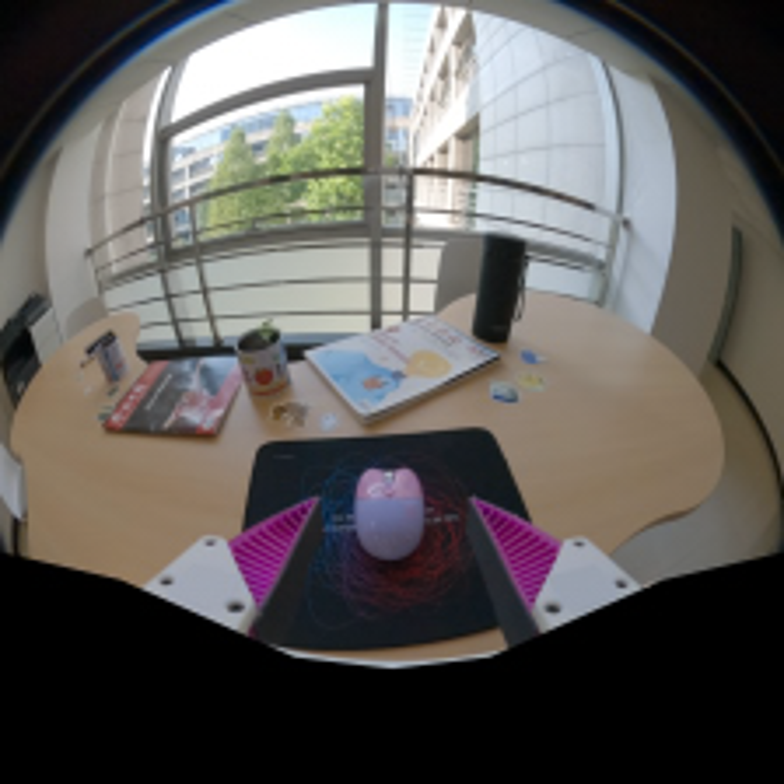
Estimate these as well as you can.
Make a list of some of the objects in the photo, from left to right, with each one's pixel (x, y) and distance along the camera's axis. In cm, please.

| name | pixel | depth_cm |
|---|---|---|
| red magazine | [169, 397] | 42.4 |
| potted plant | [260, 351] | 38.9 |
| small sticker | [327, 421] | 40.1 |
| black mouse pad | [348, 600] | 21.9 |
| white book | [379, 372] | 47.3 |
| pink computer mouse | [386, 502] | 25.8 |
| small sticker | [498, 390] | 46.1 |
| black cylindrical speaker | [502, 260] | 48.9 |
| small sticker | [530, 383] | 47.9 |

